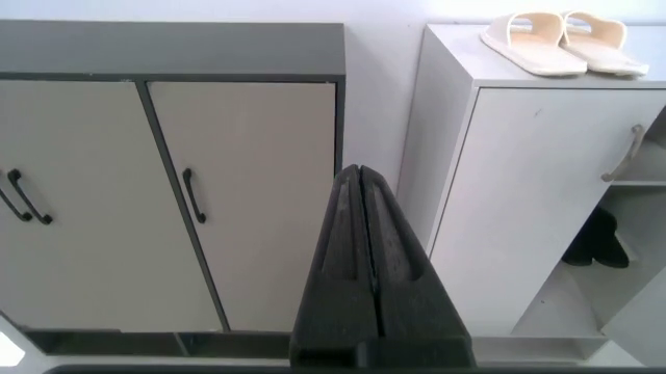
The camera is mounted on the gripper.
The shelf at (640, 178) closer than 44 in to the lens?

Yes

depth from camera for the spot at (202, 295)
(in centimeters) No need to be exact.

Estimated at 75 cm.

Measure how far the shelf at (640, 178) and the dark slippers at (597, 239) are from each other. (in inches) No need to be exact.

Looks like 10 in.

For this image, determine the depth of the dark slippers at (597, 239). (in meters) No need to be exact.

Estimated at 0.78 m.

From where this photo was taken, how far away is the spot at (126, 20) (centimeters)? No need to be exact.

Around 70 cm.

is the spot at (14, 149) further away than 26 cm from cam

Yes

